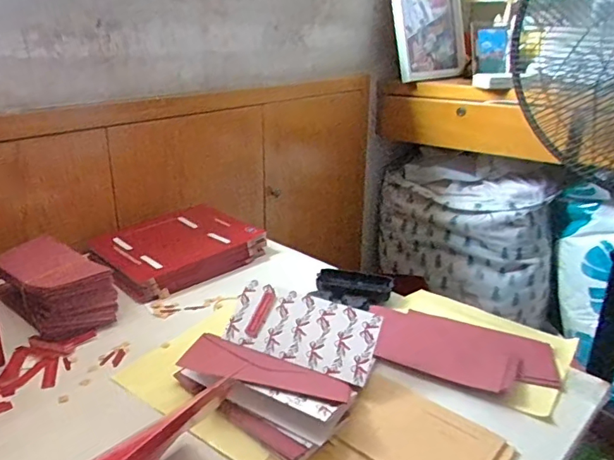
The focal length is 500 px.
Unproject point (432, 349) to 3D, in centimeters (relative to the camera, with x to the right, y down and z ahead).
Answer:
(15.4, 14.9, 64.8)

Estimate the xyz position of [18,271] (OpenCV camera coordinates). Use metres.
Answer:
(-0.417, 0.060, 0.679)

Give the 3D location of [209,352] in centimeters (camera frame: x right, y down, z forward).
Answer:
(-11.1, 13.8, 55.5)

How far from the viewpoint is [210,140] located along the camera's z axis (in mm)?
1068

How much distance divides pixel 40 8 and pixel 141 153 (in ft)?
0.972

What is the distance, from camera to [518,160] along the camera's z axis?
4.542ft

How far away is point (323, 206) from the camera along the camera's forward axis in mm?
1579

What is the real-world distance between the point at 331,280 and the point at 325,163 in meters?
0.791

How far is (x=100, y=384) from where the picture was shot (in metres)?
0.553

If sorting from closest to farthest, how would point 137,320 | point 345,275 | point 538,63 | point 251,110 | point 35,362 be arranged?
point 35,362
point 137,320
point 345,275
point 538,63
point 251,110

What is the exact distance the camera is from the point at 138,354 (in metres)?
0.611

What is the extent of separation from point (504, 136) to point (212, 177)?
30.14 inches

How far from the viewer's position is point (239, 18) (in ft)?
3.539

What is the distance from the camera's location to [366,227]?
1.635 m

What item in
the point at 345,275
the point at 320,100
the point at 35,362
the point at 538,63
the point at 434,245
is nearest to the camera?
the point at 35,362

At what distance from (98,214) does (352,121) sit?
2.822 ft

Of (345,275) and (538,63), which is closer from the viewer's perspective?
(345,275)

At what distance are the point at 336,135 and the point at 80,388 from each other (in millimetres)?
1094

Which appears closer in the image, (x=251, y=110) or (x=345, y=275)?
(x=345, y=275)

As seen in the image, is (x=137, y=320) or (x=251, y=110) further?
(x=251, y=110)

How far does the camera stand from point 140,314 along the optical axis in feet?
2.282

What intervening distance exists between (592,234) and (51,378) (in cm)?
133.1

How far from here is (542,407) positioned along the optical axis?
1.875ft
